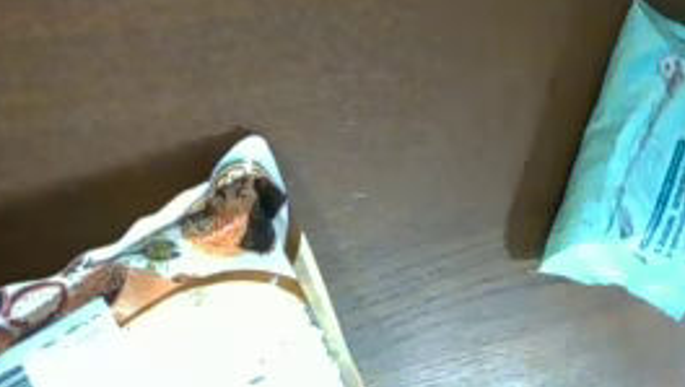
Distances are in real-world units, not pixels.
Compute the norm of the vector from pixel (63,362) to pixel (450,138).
The straight-line distance between pixel (63,362) and pixel (450,138) is 179 millimeters.

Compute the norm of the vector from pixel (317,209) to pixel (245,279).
The straight-line distance between pixel (317,209) and pixel (245,279) is 49 millimeters.

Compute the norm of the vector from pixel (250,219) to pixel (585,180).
The straight-line distance between pixel (250,219) and pixel (585,180) is 151 millimeters.

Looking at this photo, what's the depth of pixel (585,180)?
Pixel (585,180) sits 373 millimeters from the camera.

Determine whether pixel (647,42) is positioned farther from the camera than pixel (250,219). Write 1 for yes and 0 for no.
1

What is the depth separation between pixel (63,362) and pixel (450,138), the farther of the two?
The difference in camera distance, pixel (450,138) minus pixel (63,362), is 84 millimeters.

